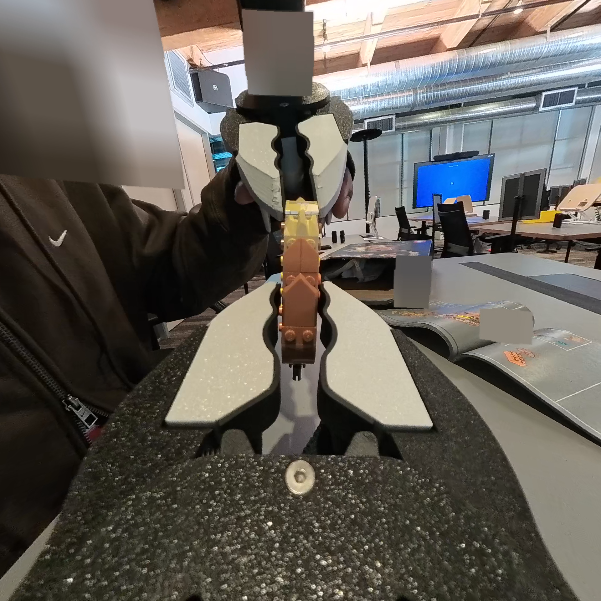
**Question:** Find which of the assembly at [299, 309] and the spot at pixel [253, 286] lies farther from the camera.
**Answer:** The spot at pixel [253, 286]

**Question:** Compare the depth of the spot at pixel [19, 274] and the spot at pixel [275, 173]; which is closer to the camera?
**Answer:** The spot at pixel [275, 173]

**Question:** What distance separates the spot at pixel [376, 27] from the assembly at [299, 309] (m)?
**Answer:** 4.96 meters

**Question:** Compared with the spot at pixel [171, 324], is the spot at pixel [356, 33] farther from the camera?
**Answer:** Yes

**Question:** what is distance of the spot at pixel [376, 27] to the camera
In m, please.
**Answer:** 3.35 meters

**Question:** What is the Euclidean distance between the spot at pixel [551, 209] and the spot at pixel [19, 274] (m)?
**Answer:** 5.88 meters

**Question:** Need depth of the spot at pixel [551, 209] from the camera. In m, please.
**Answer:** 4.02 meters

